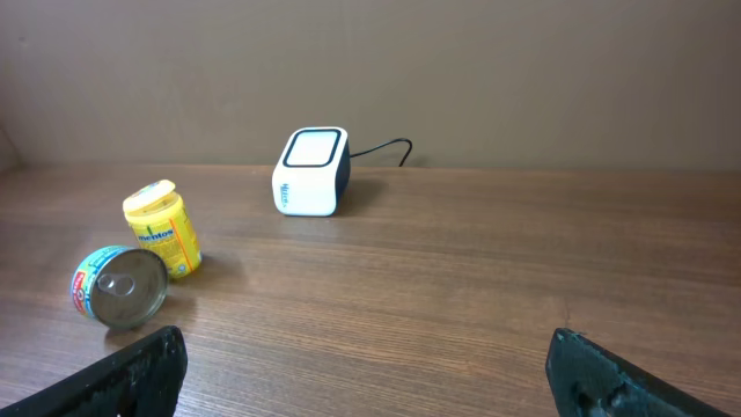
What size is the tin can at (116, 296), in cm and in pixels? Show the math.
True size ≈ 7.2 cm
Edges: (110, 327), (126, 247)
Size in the image = sqrt((126 - 110)^2 + (327 - 247)^2) = 82 px
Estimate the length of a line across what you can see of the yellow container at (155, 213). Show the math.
True size ≈ 10.3 cm
Edges: (143, 187), (186, 273)
Size in the image = sqrt((186 - 143)^2 + (273 - 187)^2) = 96 px
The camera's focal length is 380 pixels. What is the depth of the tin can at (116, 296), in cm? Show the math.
Distance from the camera = focal length * true size / size in the image = 380 * 7.2 / 82 = 33.4 cm
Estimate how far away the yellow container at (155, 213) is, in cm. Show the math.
Distance from the camera = focal length * true size / size in the image = 380 * 10.3 / 96 = 40.8 cm
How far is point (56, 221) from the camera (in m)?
0.584
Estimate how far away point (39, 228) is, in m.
0.565
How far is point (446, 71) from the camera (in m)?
0.557
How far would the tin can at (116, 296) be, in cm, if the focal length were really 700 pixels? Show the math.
Distance from the camera = focal length * true size / size in the image = 700 * 7.2 / 82 = 61.5 cm
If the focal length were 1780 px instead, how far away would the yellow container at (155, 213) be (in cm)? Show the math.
Distance from the camera = focal length * true size / size in the image = 1780 * 10.3 / 96 = 191.0 cm
